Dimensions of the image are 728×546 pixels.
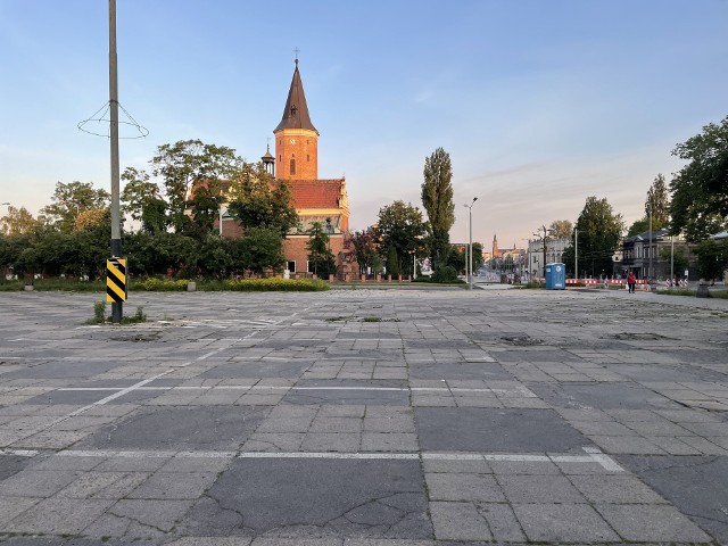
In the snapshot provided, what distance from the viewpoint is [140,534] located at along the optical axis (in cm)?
317

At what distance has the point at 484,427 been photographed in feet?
17.5

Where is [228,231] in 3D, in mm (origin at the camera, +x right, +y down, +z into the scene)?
(-19907, -6080, 74688)

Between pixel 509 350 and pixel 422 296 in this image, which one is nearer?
pixel 509 350

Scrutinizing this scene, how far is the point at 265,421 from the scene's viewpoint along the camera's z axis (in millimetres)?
5555

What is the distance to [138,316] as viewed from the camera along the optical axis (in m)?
16.6

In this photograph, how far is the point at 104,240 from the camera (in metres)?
46.8

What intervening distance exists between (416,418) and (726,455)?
2.86 meters

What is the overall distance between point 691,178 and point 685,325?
1622cm

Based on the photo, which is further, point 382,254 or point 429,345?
point 382,254

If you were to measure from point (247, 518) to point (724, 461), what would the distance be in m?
3.98

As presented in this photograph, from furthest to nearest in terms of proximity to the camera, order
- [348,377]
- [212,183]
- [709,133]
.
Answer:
[212,183] > [709,133] > [348,377]

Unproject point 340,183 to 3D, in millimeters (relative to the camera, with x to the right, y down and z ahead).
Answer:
(-3646, -13963, 79750)

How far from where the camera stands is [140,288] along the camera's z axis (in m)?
41.8

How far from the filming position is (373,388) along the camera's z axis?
23.4 ft

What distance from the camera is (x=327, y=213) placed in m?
78.2

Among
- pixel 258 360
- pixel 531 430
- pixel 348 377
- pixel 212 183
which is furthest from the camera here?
pixel 212 183

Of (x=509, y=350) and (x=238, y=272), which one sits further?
(x=238, y=272)

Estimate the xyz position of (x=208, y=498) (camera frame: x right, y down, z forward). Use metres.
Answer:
(-1.10, 1.60, 3.62)

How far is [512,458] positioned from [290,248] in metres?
70.8

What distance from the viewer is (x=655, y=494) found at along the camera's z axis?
3709mm

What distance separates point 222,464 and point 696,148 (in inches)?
1205

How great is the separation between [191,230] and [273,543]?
49168mm
